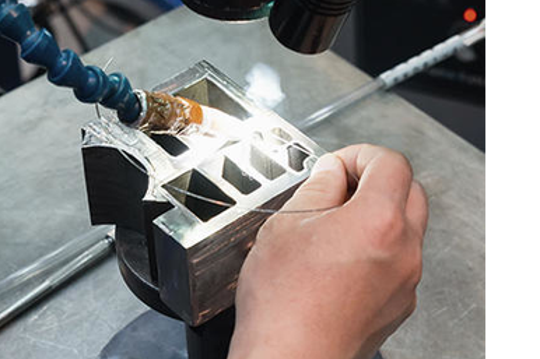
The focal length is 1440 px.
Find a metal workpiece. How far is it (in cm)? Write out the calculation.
Position in the image: (197, 190)
Opposite edges: (161, 299), (242, 90)
Size in the image = sqrt((242 - 161)**2 + (299 - 90)**2) = 224 px
Actual size ~ 10.7 cm
Depth = focal length * actual size / size in the image = 1440 * 10.7 / 224 = 68.8 cm
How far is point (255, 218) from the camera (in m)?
0.665
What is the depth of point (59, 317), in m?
0.818
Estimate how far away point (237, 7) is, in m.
0.619
